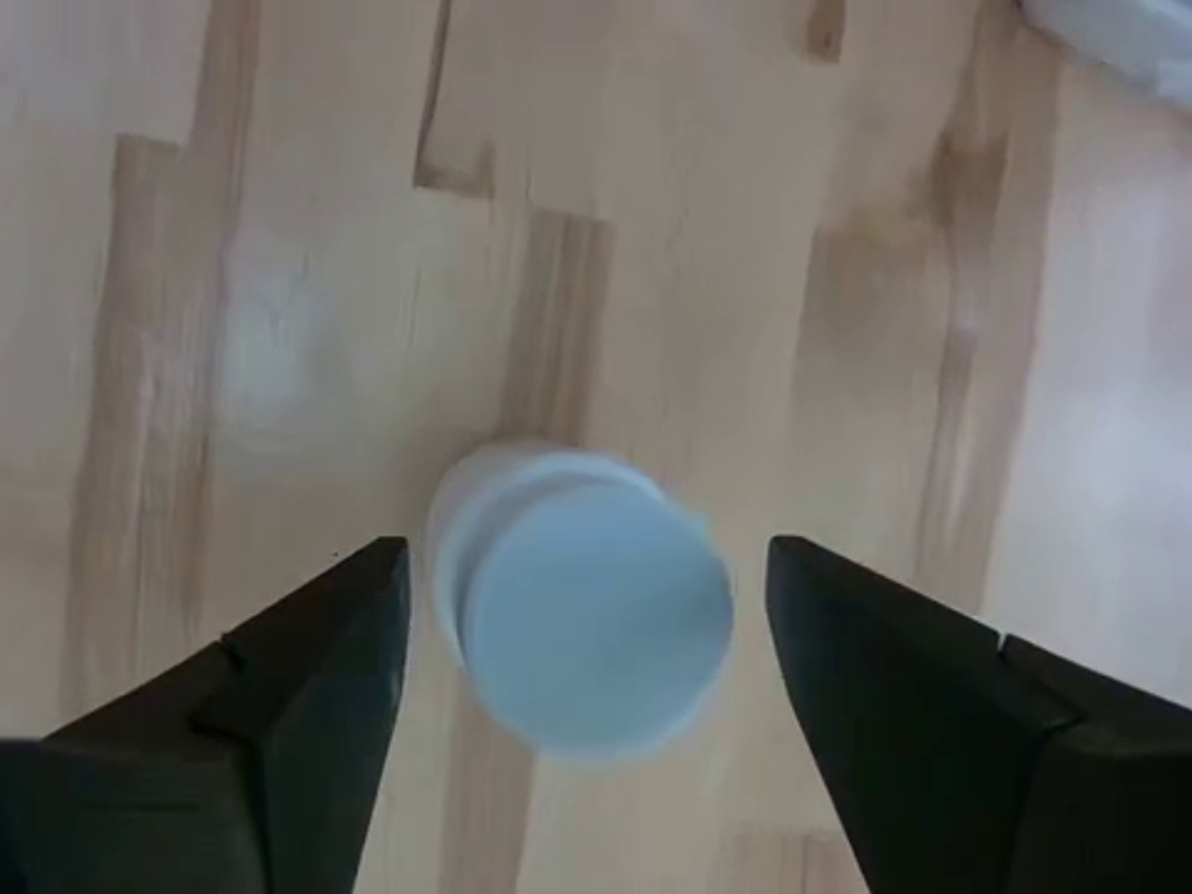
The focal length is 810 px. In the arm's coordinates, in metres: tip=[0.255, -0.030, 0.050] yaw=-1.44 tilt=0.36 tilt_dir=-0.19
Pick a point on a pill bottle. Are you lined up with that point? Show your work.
Pill bottle: at (574, 609)
Spot straight below the gripper: (613, 583)
Error right in the image ≈ -0.007 m
Error up in the image ≈ -0.001 m
Image right, in the arm's axes = (cos(yaw), sin(yaw)) = (cos(-1.44), sin(-1.44)) = (0.130, -0.991)
Image up, in the arm's axes = (-sin(yaw), cos(yaw)) = (0.991, 0.130)
Move = error right × image right + error up × image up = -0.007 × (0.130, -0.991) + (-0.001) × (0.991, 0.130) = (-0.002, 0.007) m
New position = tip + move = (0.255, -0.030) + (-0.002, 0.007) = (0.253, -0.023) m
Distance to move = √((-0.002)² + 0.007²) = 0.007 m
Lined up (within 0.02 m)? 0.007 < 0.02, so yes
